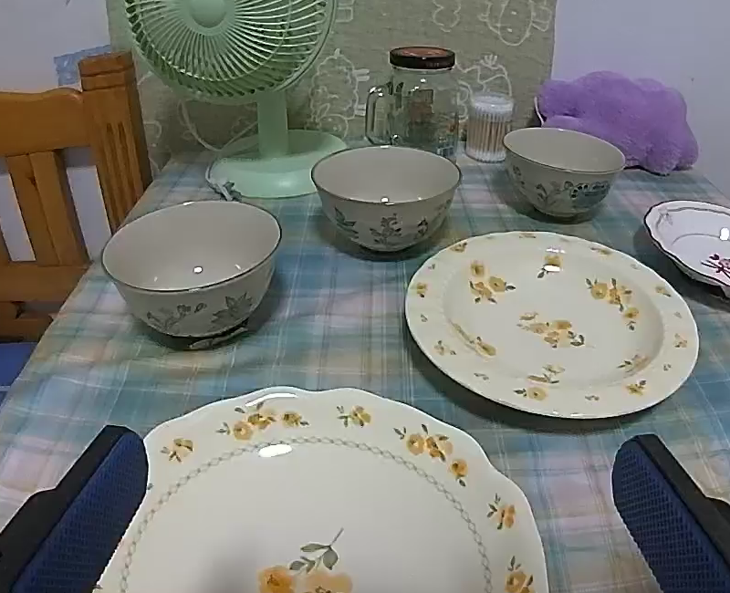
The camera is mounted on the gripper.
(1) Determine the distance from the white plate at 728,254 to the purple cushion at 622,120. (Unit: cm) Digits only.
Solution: 23.1
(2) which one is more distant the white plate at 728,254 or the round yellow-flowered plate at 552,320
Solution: white plate
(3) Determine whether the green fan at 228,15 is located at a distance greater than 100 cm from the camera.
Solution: nope
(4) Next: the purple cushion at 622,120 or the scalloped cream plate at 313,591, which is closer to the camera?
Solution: scalloped cream plate
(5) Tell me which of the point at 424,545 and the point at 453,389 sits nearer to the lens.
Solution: point at 424,545
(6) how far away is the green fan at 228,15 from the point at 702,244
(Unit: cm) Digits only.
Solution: 49.5
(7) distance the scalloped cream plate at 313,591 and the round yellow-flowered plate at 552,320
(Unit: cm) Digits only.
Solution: 25.7
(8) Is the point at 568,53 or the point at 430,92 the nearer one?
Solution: point at 430,92
